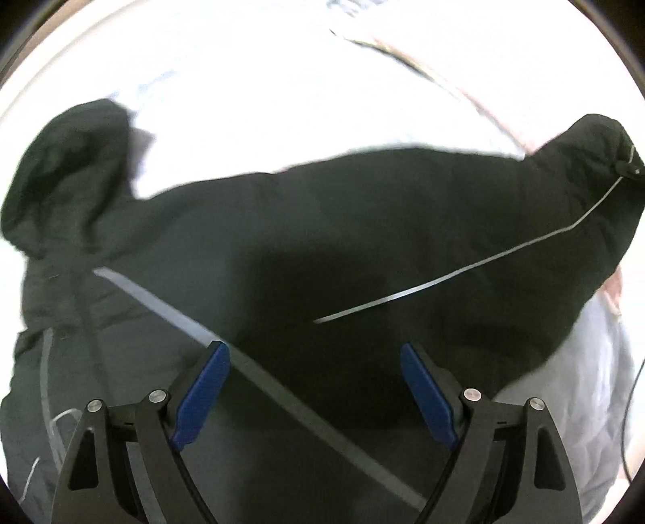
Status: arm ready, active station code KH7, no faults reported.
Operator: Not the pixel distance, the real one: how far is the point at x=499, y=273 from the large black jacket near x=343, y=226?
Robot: 134 millimeters
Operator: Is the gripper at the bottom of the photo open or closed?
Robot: The gripper is open, with a gap between its two fingers.
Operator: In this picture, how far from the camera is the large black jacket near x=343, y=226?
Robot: 173 millimeters
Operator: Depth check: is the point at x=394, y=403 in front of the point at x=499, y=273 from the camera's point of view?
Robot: yes
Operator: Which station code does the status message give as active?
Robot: The active station code is KH7.
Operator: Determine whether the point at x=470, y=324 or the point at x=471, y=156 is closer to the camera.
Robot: the point at x=470, y=324
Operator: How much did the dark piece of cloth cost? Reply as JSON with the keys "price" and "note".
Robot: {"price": null, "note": "The photo can't show what the cloth cost."}
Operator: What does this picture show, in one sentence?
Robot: A gripper with two blue-padded black fingers is over a dark garment with pale stripes, spread on a bright white surface.
